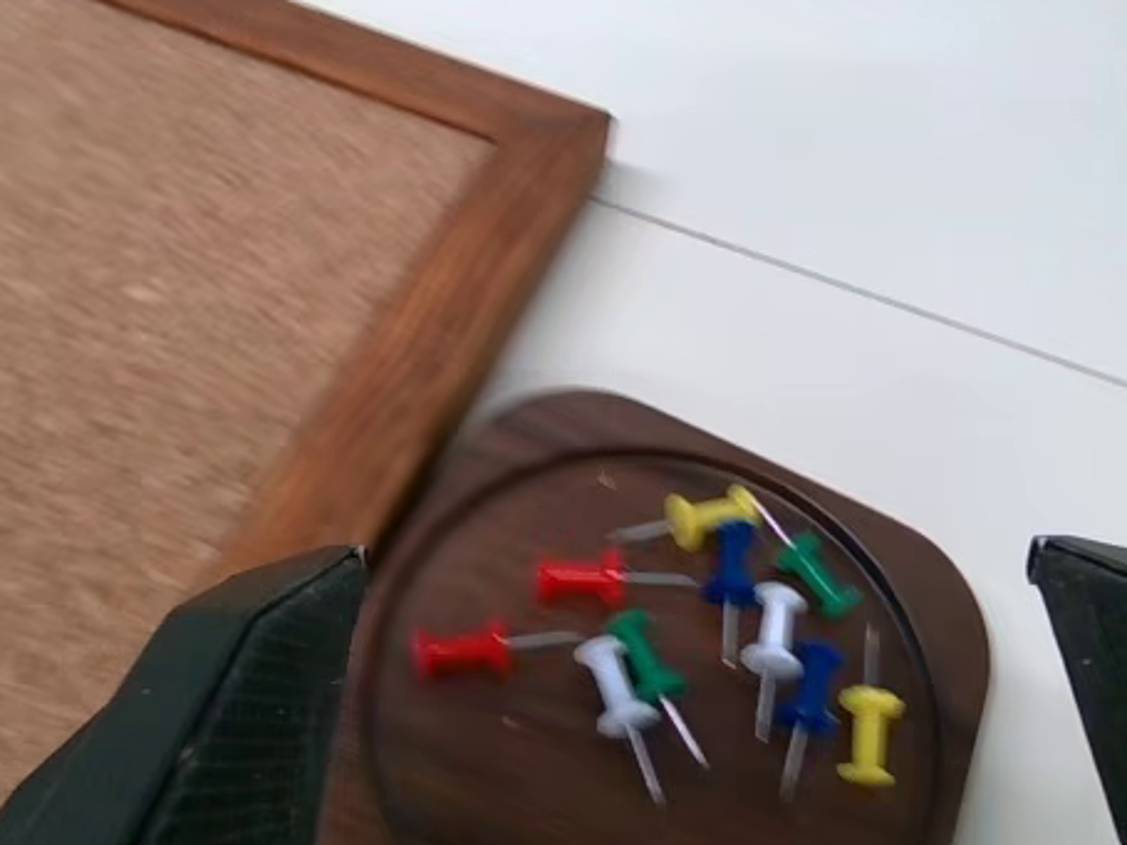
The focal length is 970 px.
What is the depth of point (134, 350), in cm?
15.4
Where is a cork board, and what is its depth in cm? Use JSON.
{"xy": [184, 249], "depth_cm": 16.7}
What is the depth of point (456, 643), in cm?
14.0
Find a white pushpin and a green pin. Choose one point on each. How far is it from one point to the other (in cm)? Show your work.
White pushpin: pixel (769, 657), depth ≈ 14.8 cm
Green pin: pixel (801, 558), depth ≈ 15.7 cm
Offset in the image plane ≈ 1.6 cm
Depth offset = 15.7 - 14.8 = 0.9 cm
Total distance = sqrt(offset in the image plane^2 + depth offset^2) = sqrt(1.6^2 + 0.9^2) = 1.8 cm
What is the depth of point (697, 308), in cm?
19.2
